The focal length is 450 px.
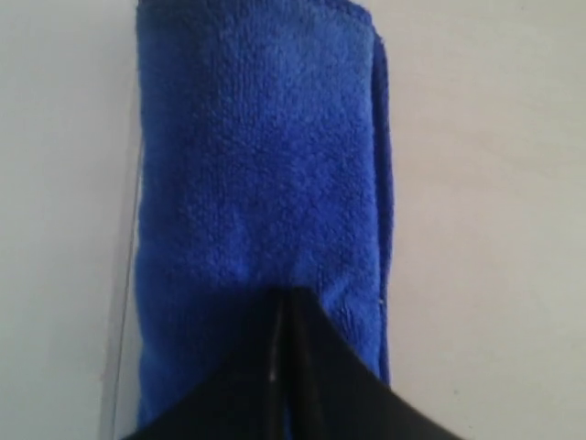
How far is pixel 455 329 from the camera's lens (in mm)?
163

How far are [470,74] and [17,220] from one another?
16.0 centimetres

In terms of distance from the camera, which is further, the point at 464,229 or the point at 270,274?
the point at 464,229

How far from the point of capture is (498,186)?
6.61 inches

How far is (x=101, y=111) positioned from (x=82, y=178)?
2.2 cm

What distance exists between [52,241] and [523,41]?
0.179 metres

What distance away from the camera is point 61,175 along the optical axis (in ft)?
0.459

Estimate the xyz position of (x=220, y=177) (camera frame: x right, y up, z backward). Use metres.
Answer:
(-0.017, 0.006, -0.105)

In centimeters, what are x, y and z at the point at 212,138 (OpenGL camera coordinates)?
(-1.8, 1.5, -10.5)

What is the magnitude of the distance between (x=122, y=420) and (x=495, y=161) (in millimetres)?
154

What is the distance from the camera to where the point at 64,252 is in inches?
5.49

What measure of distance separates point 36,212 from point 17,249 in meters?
0.012

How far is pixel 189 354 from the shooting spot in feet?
0.359

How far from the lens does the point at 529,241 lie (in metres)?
0.170

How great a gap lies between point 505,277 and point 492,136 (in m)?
0.052

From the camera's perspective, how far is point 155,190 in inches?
4.32

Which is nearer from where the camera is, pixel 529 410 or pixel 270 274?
pixel 270 274

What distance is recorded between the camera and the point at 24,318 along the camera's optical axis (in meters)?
0.137

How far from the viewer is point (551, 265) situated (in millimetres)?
171

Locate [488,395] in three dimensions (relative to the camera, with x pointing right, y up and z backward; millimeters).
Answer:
(71, -70, -165)
